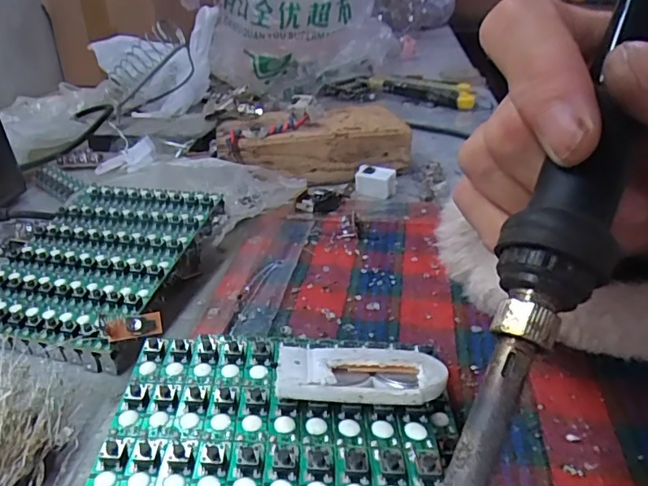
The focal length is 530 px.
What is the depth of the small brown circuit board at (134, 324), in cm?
22.0
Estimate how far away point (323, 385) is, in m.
0.160
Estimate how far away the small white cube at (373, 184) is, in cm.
38.0
